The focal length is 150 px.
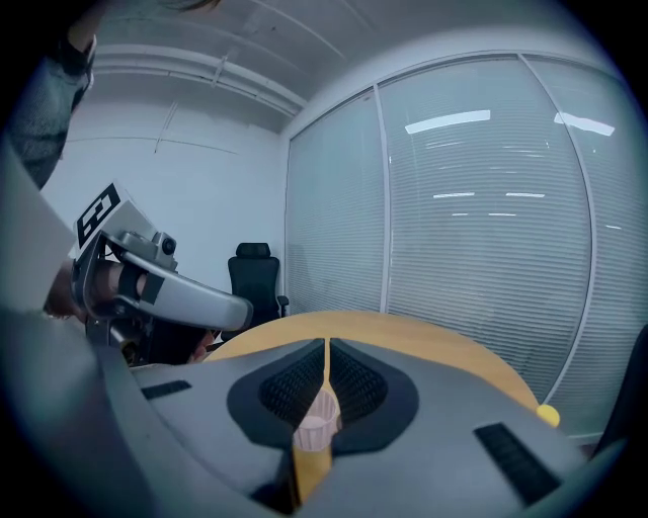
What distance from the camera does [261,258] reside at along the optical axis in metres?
1.470

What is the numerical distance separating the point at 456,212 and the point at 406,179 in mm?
315

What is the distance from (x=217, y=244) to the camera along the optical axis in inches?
50.30

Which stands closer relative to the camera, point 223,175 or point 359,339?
point 359,339

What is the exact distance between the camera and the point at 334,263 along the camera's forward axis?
1104 mm

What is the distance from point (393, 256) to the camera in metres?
0.814

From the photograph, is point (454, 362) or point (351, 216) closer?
point (454, 362)

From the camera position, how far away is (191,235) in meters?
1.122

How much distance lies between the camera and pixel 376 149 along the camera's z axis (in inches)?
31.65

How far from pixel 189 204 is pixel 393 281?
1.772 metres

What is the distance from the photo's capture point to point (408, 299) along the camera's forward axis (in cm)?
76.1

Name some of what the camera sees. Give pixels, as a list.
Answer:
- pink cup (316, 426)

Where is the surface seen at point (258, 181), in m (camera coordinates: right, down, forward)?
(-0.726, -0.889, 1.474)

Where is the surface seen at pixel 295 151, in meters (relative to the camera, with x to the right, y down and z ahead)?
(-0.315, -1.170, 1.373)

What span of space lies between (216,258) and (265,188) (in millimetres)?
903

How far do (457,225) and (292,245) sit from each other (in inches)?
50.91

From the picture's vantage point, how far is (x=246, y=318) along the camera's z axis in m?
0.101

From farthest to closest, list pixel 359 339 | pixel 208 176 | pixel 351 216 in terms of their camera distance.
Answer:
1. pixel 208 176
2. pixel 351 216
3. pixel 359 339
